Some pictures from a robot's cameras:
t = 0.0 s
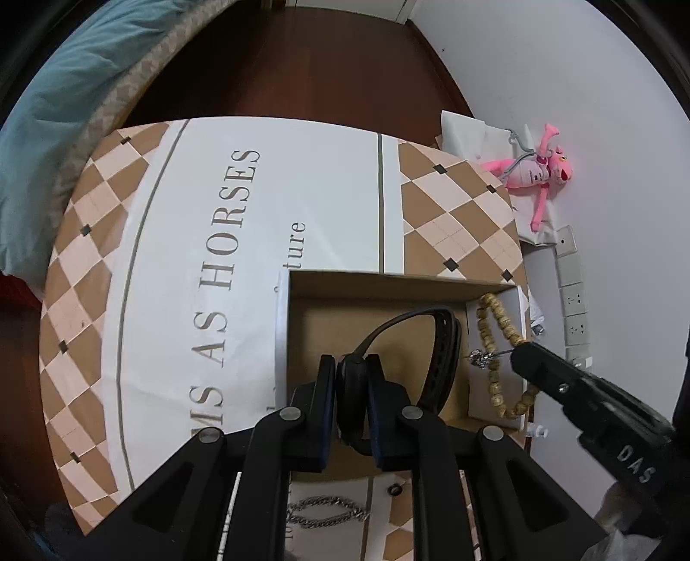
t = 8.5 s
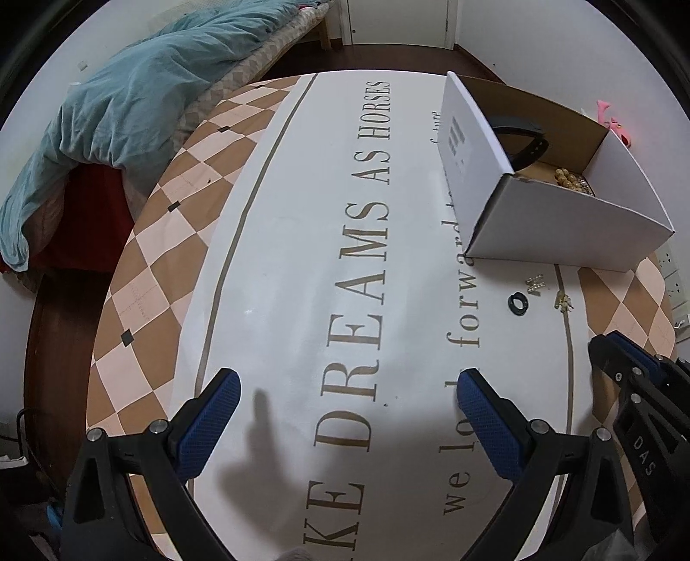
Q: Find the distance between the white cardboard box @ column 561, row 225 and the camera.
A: Approximately 0.105 m.
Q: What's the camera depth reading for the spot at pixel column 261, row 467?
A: Approximately 0.113 m.
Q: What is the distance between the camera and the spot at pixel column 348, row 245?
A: Its depth is about 0.160 m.
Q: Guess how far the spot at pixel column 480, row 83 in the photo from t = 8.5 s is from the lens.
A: I'd estimate 0.131 m.
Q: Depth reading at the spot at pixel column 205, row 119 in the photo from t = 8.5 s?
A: The camera is 0.258 m from the spot at pixel column 205, row 119 in the photo from t = 8.5 s.
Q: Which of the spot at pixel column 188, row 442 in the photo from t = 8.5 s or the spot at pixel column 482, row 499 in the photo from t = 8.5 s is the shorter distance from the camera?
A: The spot at pixel column 188, row 442 in the photo from t = 8.5 s is closer.
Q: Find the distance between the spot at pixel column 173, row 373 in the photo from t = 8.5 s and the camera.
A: Approximately 0.136 m.
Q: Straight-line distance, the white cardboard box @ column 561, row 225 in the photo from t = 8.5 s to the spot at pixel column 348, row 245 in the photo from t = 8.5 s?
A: Roughly 0.128 m in a straight line.
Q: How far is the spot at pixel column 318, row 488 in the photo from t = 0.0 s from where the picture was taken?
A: Somewhere near 0.179 m.
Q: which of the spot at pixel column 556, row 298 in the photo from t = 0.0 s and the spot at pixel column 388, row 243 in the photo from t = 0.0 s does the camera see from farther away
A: I'd go with the spot at pixel column 556, row 298 in the photo from t = 0.0 s.
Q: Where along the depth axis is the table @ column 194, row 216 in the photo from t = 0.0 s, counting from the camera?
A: I'd estimate 0.201 m.
